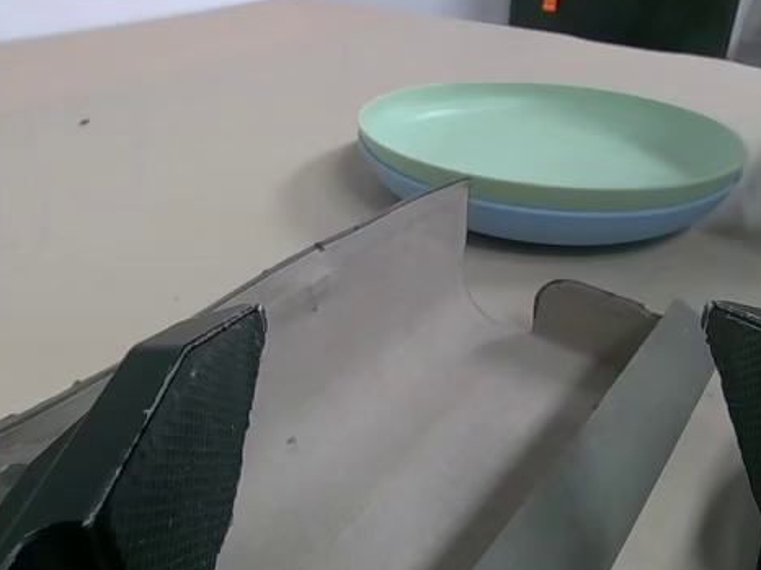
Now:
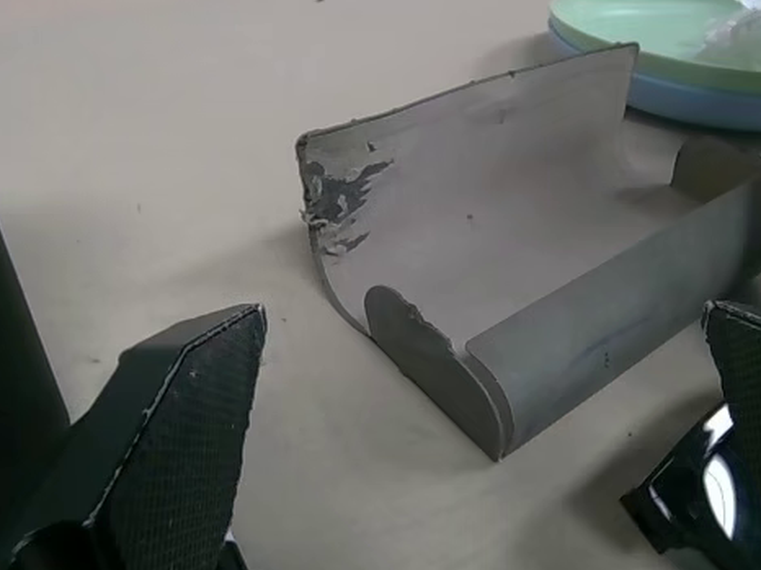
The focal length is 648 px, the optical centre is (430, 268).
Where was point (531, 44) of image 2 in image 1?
[341, 160]
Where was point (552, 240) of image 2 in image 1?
[406, 451]
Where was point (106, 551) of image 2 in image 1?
on the gripper
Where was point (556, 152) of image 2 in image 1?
[391, 321]
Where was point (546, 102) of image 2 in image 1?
[370, 269]
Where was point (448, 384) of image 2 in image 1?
out of view
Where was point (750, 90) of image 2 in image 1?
[592, 206]
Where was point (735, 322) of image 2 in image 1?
on the gripper
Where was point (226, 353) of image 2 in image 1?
on the gripper
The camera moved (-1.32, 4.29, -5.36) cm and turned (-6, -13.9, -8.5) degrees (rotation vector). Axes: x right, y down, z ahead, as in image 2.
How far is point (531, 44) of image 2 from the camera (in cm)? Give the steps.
Match in image 1: (341, 160)
Lens distortion: small
Without the rotation = (341, 160) rotated by (6, 13.9, 8.5) degrees = (521, 88)
Parallax in y = 88 − 44 = 44 px
Pixels from centre = 88 − 268 = -180 px
Depth = (focal length × move down − pixels from centre × move ahead) ÷ parallax = (648 × 4.29 − (-180) × (-5.36)) ÷ 44 = (2779.92 − 964.8) ÷ 44 = 1815.12 ÷ 44 = 41.3 cm
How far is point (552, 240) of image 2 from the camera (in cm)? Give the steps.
Match in image 1: (406, 451)
Lens distortion: small
Without the rotation = (406, 451) rotated by (6, 13.9, 8.5) degrees = (541, 388)
Parallax in y = 388 − 240 = 148 px
Pixels from centre = 388 − 268 = 120 px
Depth = (focal length × move down − pixels from centre × move ahead) ÷ parallax = (648 × 4.29 − 120 × (-5.36)) ÷ 148 = (2779.92 − (-643.2)) ÷ 148 = 3423.12 ÷ 148 = 23.1 cm
